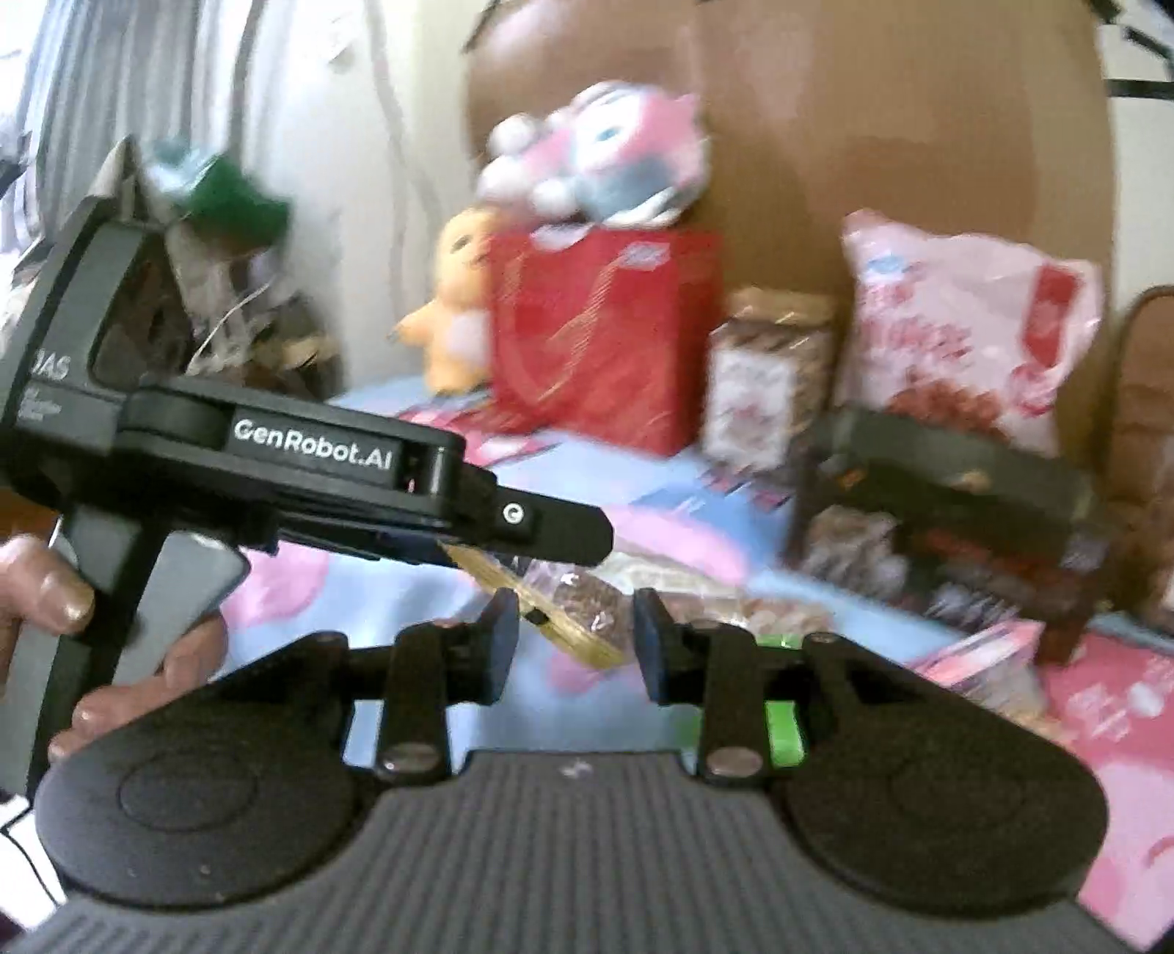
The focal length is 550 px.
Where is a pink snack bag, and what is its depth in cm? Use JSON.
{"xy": [968, 329], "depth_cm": 31.4}
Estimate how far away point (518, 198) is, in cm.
45.7
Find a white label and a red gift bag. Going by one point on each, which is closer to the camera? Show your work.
White label: pixel (752, 389), depth ≈ 38.6 cm
Red gift bag: pixel (605, 319), depth ≈ 43.8 cm
Comparison: 38.6 < 43.8
Closer: white label
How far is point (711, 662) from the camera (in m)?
0.082
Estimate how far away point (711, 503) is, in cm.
37.4
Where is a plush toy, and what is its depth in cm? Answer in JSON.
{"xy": [450, 326], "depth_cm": 57.1}
